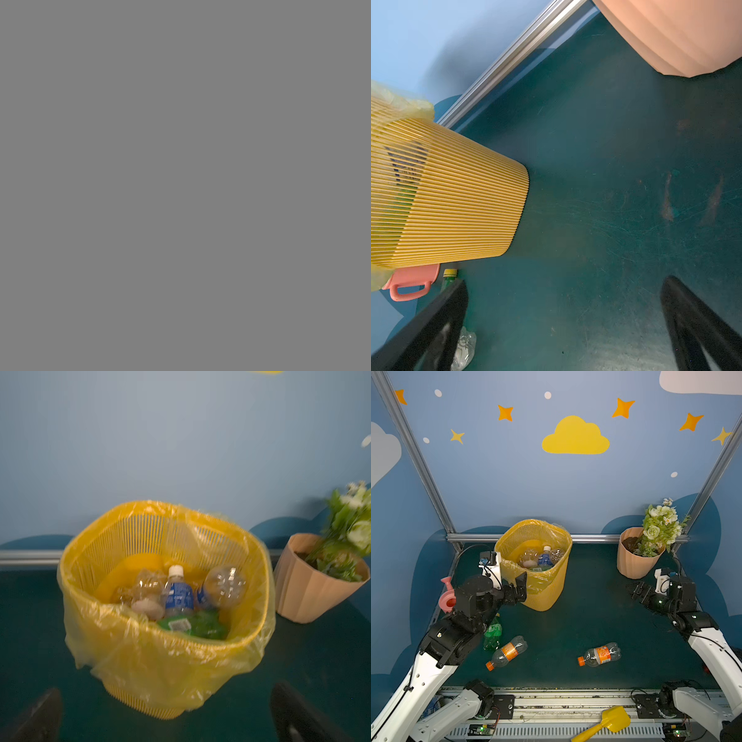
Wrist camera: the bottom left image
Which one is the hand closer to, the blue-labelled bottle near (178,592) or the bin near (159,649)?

bin

